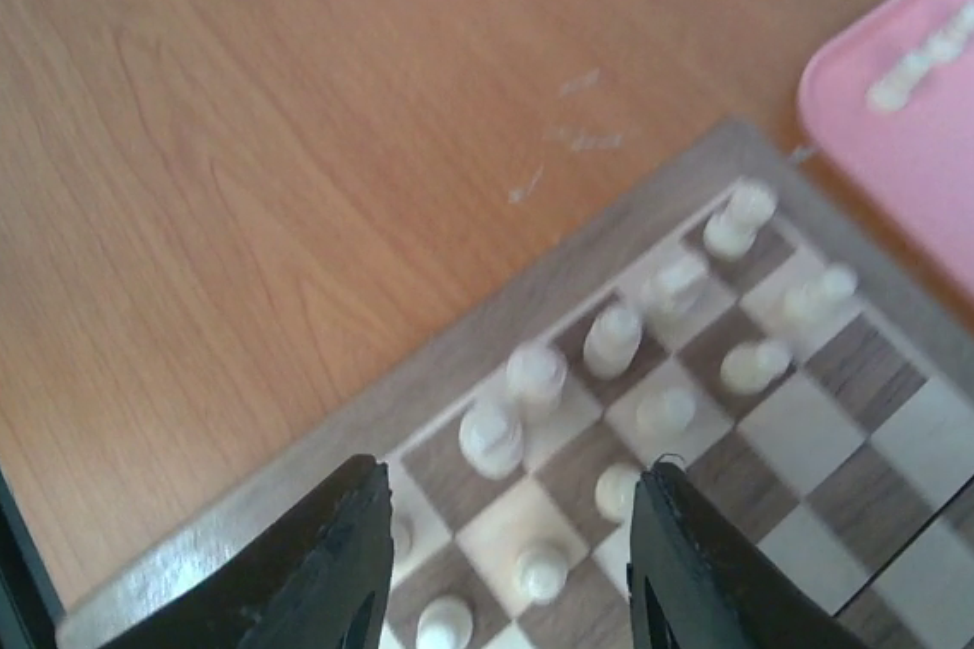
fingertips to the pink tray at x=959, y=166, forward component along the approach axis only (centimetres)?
19.4

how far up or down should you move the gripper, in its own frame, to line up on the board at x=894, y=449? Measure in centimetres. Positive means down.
7.6

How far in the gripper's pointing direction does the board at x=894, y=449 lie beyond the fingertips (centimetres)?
9.7

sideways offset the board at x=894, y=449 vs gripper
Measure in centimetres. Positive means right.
12.1

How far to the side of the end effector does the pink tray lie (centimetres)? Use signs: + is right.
18.0

